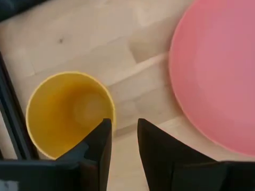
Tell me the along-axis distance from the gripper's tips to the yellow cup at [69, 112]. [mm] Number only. 103
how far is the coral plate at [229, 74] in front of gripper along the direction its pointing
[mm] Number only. 138
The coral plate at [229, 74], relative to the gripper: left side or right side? right
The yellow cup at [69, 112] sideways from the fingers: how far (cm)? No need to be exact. 6 left
